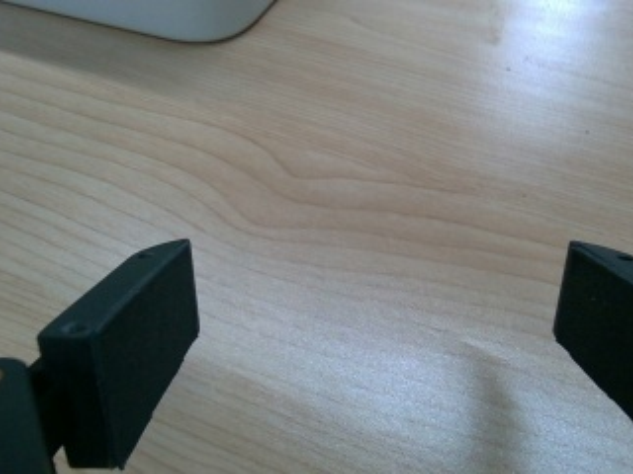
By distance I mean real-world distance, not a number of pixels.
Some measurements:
the point at [54, 111] distance from the point at [414, 419] = 187mm
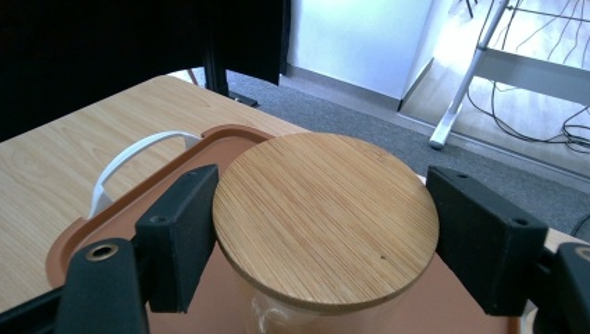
the point at [24, 82] distance from the point at [177, 221] = 1257mm
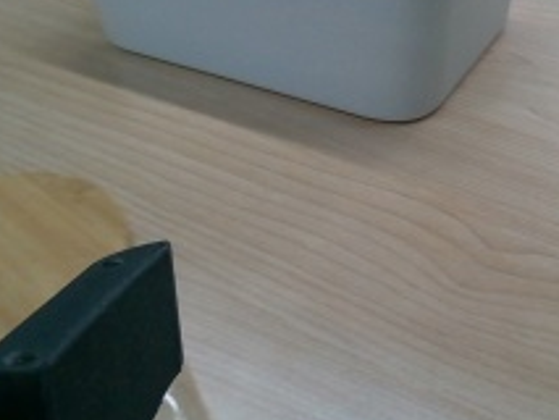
the point at [444, 337] distance from the point at [82, 51] = 314mm
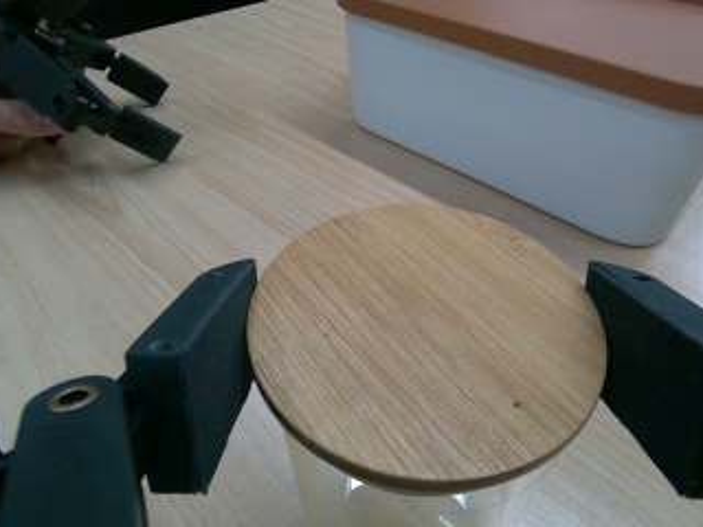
the point at [163, 31] distance from the point at [699, 64] = 516mm
